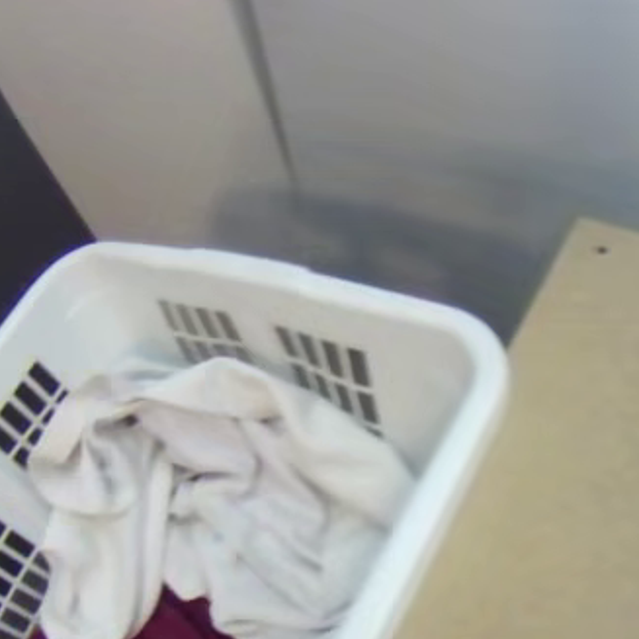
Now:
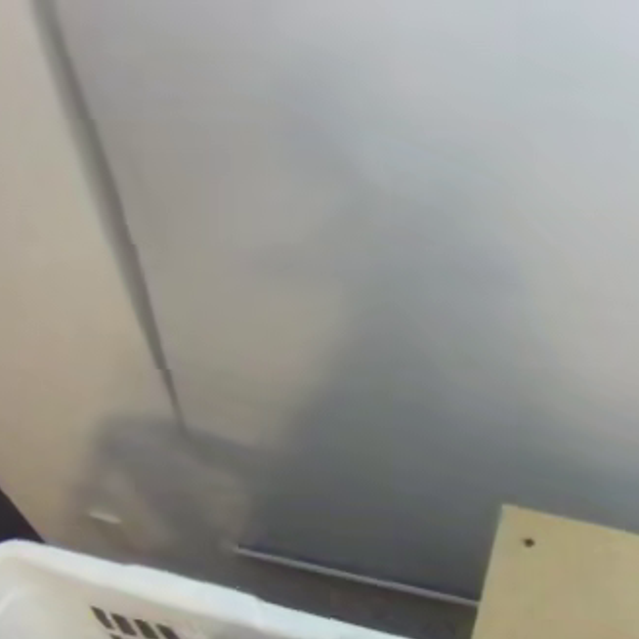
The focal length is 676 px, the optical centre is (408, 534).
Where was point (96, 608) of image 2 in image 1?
[162, 301]
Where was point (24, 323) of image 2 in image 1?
[146, 93]
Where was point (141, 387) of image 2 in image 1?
[256, 153]
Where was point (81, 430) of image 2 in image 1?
[197, 203]
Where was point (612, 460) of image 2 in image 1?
out of view
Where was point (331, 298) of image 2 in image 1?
[430, 41]
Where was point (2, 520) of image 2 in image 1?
hidden
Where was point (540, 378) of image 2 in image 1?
[635, 124]
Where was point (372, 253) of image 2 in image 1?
out of view
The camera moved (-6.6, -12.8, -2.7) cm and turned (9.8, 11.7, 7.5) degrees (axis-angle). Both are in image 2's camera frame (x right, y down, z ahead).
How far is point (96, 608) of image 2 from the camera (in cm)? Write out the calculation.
Same point in image 1: (162, 301)
Lens distortion: too large to triangulate
Depth ≈ 49.1 cm
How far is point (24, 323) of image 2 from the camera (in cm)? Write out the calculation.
Same point in image 1: (146, 93)
Lens distortion: too large to triangulate
Depth ≈ 68.3 cm
